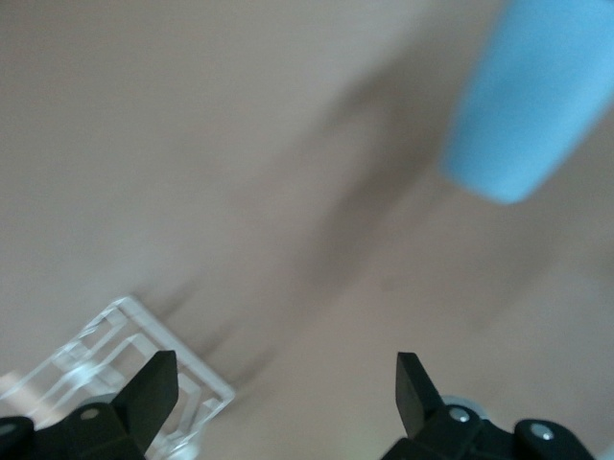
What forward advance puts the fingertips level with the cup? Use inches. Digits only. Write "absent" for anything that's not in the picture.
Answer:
2.2
